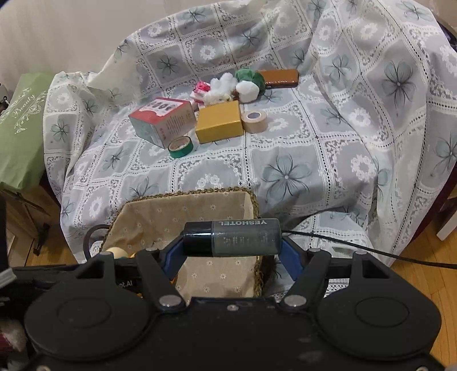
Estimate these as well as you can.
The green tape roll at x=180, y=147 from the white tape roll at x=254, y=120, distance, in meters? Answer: 0.148
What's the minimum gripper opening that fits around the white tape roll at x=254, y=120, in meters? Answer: 0.043
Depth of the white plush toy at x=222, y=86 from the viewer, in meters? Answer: 0.440
